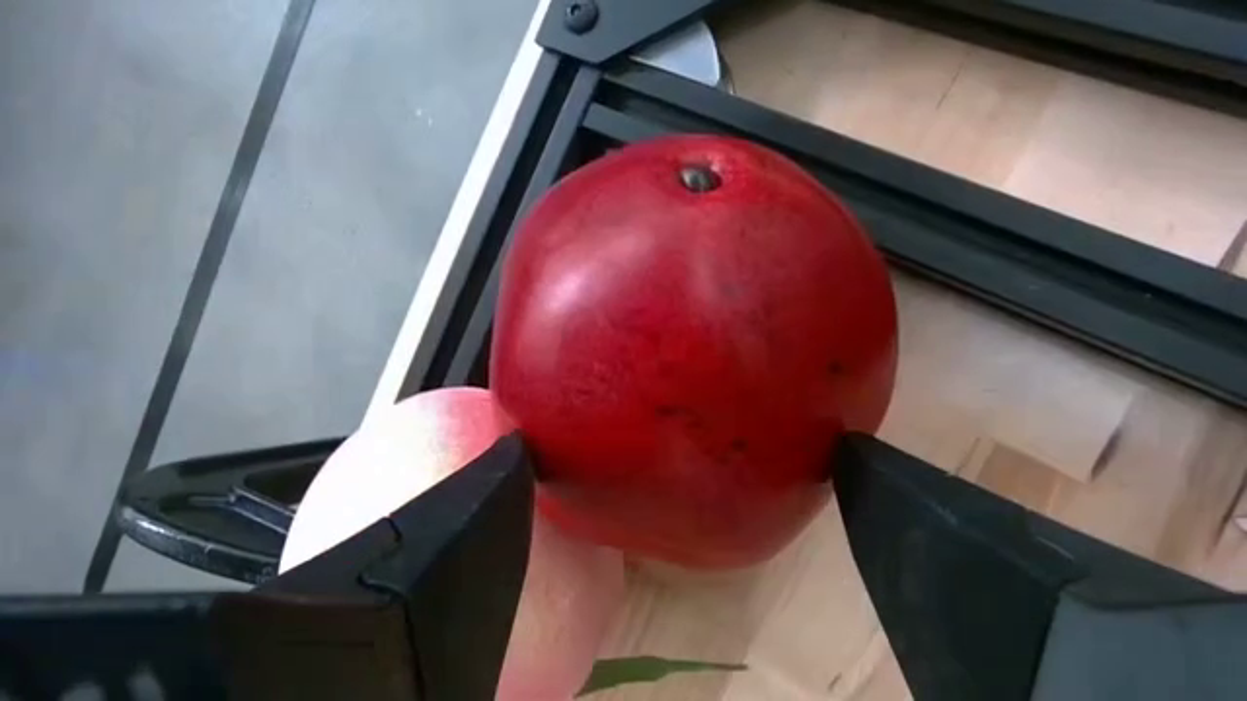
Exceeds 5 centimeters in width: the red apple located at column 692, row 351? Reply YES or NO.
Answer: YES
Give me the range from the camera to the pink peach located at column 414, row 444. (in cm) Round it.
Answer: 12 centimeters
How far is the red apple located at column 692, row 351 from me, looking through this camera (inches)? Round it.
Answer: 4 inches
